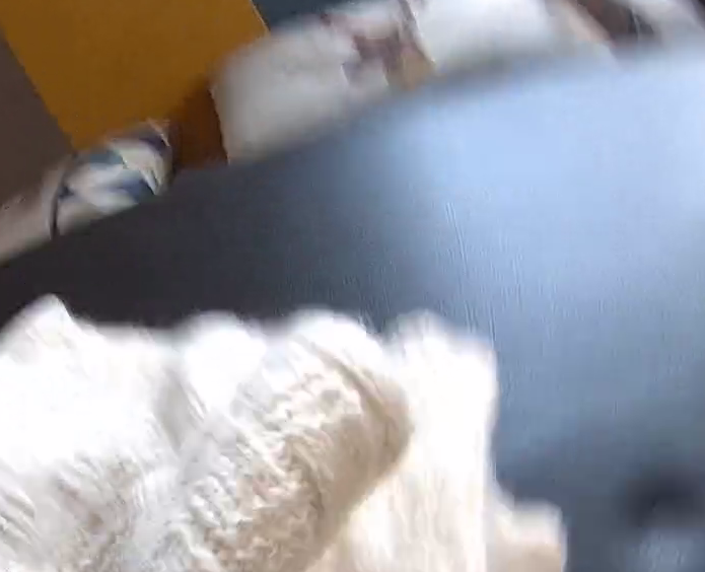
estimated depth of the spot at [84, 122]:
97.0 centimetres.
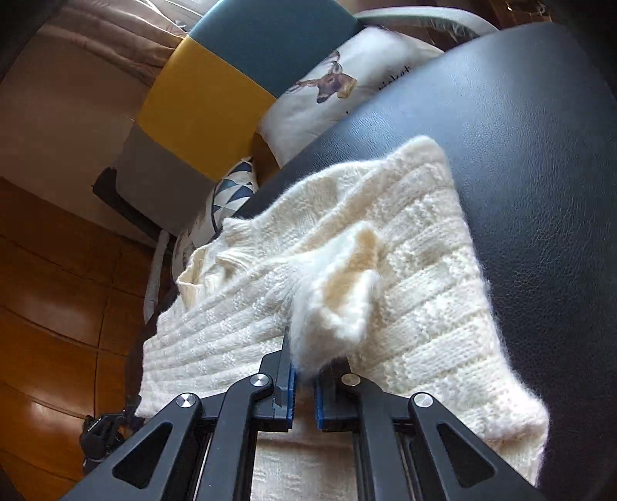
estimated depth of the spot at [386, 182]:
12.8 centimetres.
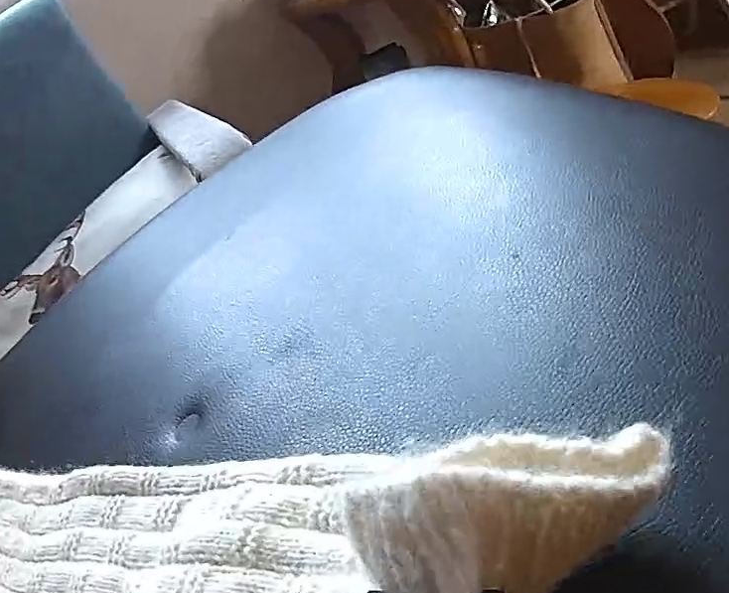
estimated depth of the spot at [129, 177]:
89.5 centimetres.
